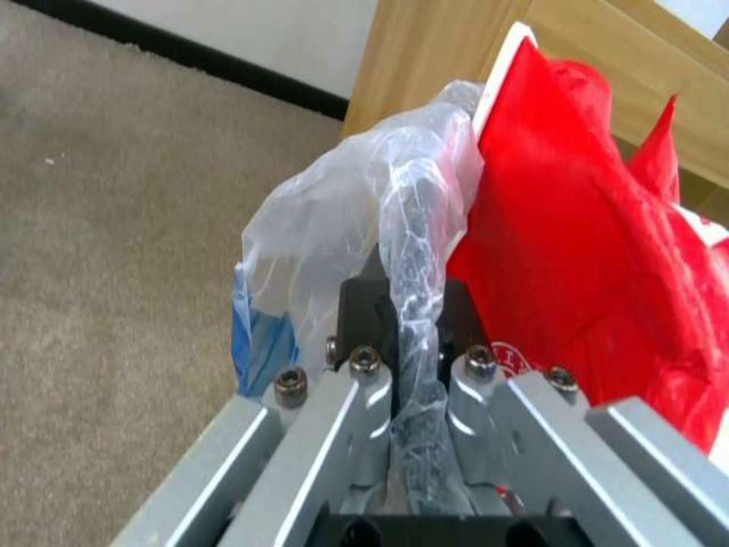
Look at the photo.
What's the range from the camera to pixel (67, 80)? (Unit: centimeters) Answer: Approx. 73.8 centimeters
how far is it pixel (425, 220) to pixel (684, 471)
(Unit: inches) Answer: Approx. 2.9 inches
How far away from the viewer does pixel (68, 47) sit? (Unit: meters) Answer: Approx. 0.792 meters
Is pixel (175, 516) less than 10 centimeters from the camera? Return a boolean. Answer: True
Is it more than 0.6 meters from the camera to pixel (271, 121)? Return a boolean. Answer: True
